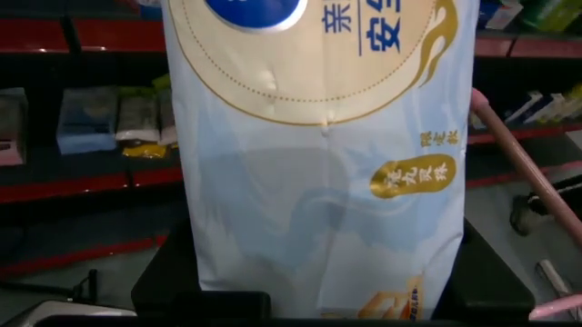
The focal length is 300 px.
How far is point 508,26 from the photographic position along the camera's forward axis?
27.95 inches

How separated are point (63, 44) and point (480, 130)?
1.24 m

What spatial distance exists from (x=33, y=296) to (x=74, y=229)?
23.8 centimetres

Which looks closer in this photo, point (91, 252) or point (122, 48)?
point (122, 48)

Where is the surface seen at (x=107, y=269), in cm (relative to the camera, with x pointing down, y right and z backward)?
(38.4, -64.9, -105.8)

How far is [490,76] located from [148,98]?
131.3 centimetres

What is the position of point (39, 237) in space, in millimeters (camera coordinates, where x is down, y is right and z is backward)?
(251, -833, -986)

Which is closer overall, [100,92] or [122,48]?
[122,48]

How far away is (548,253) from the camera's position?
5.142 feet

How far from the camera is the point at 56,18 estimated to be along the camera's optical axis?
392mm

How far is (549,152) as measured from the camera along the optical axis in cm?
171.4

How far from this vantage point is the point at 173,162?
2.561 feet

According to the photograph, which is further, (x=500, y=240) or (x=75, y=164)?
(x=500, y=240)

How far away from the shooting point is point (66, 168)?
71.4 cm

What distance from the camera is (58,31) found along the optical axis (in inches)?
15.70

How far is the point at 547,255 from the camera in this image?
1.56 metres

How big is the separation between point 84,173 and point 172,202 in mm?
421
